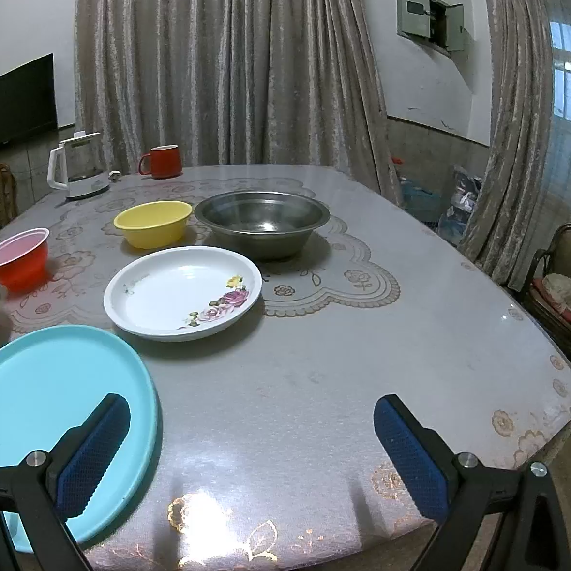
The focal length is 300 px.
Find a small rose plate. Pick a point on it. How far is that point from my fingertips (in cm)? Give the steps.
Where the fingertips would meet: pixel (253, 389), depth ~ 12.9 cm
Small rose plate: pixel (183, 292), depth ~ 30.3 cm
Forward = object depth - fingertip depth = 30.3 - 12.9 = 17.4 cm
Right of the fingertips ~ -7.1 cm
Down from the fingertips ~ -5.3 cm
Straight-line distance = sqrt(forward**2 + right**2 + down**2) = sqrt(17.4**2 + (-7.1)**2 + (-5.3)**2) = 19.5 cm
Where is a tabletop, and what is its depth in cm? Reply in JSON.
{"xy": [306, 367], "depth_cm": 23.2}
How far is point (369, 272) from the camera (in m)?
0.351
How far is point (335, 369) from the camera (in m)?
0.230
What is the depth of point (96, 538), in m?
0.119
